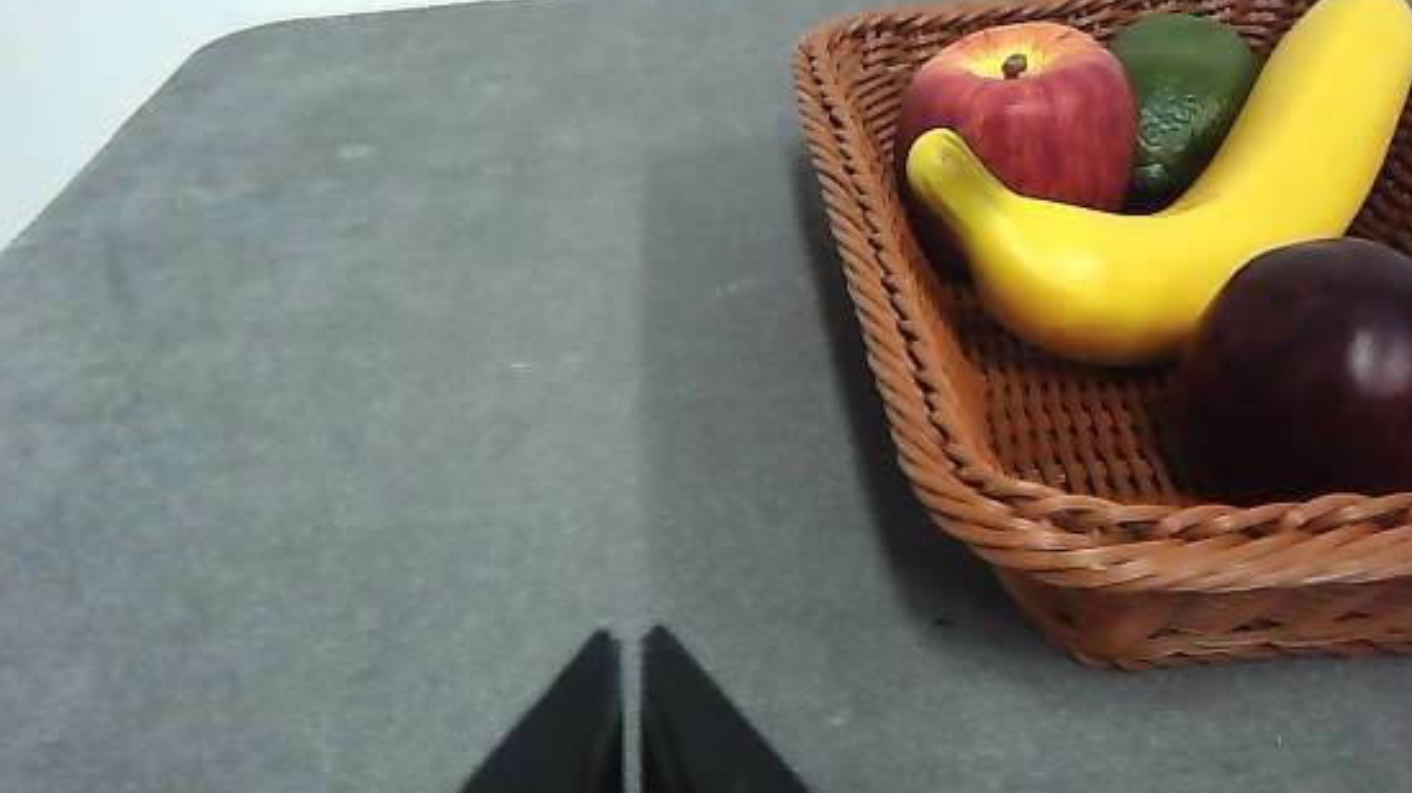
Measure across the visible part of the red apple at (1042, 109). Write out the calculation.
Physical span: about 6.5 cm
Edge pixels: (907, 87), (1135, 125)
Span in pixels = sqrt((1135 - 907)^2 + (125 - 87)^2) = 231 px
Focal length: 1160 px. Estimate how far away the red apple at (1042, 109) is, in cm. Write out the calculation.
Distance = focal length * physical span / span in pixels = 1160 * 6.5 / 231 = 32.6 cm
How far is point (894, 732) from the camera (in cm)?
24.6
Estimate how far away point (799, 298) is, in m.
0.390
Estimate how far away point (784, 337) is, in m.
0.372
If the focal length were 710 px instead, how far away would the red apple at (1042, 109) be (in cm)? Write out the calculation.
Distance = focal length * physical span / span in pixels = 710 * 6.5 / 231 = 20.0 cm
